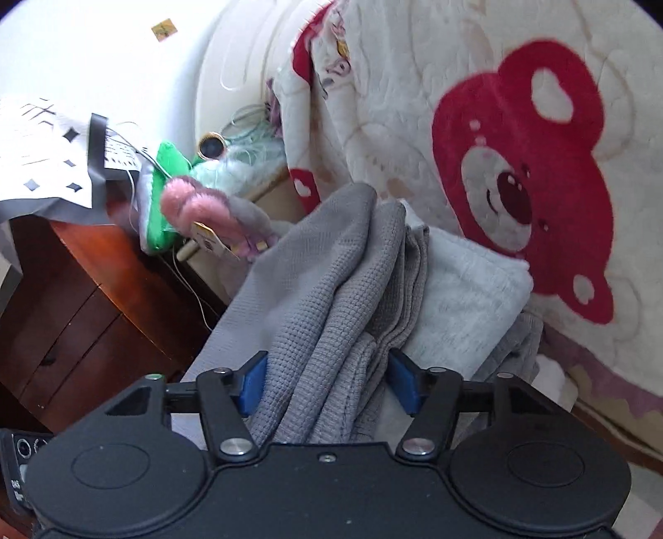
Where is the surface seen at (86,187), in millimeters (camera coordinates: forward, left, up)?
(246, 260, 112)

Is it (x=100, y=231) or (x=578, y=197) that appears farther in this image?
(x=100, y=231)

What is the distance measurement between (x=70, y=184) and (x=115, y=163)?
38.9 centimetres

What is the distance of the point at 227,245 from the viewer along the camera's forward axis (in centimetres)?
42.4

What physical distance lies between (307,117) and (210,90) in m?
0.48

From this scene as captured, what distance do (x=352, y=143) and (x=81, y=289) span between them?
1.465ft

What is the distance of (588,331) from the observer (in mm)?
222

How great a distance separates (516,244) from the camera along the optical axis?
0.26 meters

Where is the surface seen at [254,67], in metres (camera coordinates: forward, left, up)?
(0.727, 0.216, 0.658)

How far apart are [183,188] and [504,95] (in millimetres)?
432

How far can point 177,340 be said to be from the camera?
19.13 inches

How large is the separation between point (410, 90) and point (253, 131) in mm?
553

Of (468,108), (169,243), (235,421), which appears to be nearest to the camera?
(235,421)

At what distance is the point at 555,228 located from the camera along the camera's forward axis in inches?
8.14

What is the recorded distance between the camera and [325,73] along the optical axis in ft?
1.22

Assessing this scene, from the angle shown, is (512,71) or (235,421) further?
(512,71)

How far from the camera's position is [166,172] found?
1.764 ft

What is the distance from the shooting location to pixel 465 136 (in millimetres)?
241

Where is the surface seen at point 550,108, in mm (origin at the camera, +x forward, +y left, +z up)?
(147, -156, 127)

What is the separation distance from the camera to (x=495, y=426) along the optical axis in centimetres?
6.1

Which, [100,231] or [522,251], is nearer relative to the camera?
[522,251]

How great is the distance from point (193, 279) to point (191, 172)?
0.25 metres

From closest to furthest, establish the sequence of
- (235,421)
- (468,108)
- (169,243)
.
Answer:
(235,421), (468,108), (169,243)
